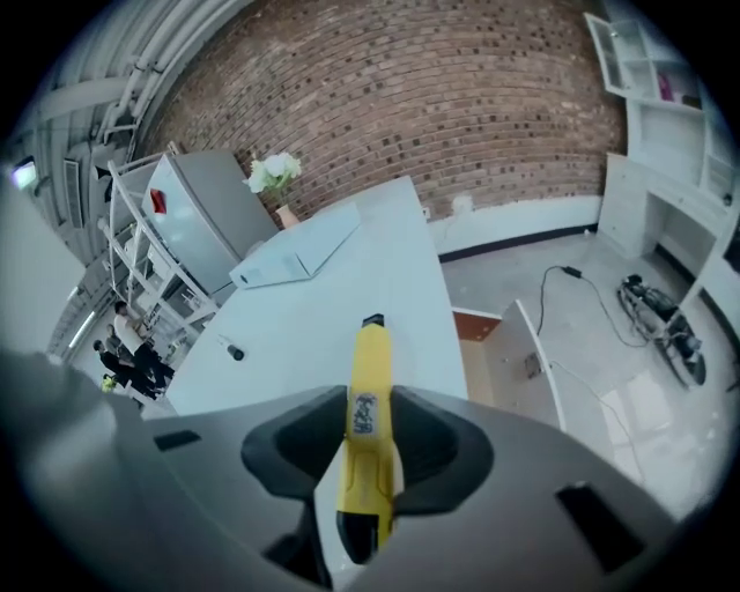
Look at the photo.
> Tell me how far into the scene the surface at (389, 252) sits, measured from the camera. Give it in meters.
0.277 meters.
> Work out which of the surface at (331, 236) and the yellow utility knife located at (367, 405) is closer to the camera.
The yellow utility knife located at (367, 405).
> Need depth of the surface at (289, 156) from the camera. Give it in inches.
15.4 inches.
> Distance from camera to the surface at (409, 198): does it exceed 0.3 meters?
Yes.
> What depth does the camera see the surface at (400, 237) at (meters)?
0.301 meters.
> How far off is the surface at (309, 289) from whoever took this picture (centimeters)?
28.9 centimeters.
